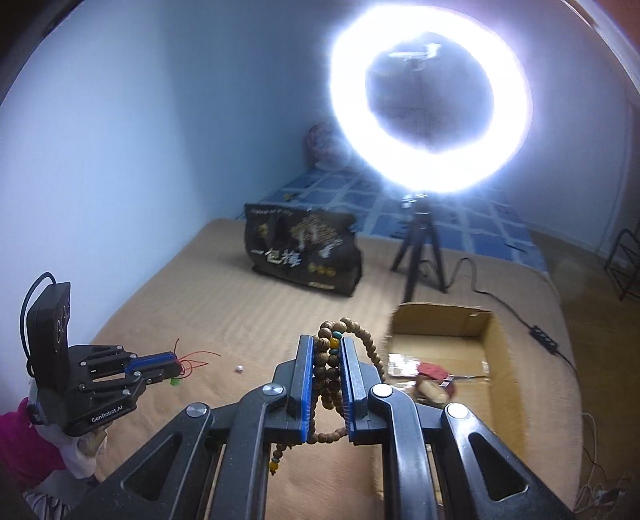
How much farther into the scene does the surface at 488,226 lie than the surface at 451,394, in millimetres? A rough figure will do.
Roughly 416 millimetres
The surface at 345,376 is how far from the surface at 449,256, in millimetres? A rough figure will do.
Roughly 529 millimetres
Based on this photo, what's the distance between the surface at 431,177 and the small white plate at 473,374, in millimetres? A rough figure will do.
Not in this picture
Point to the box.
500,359
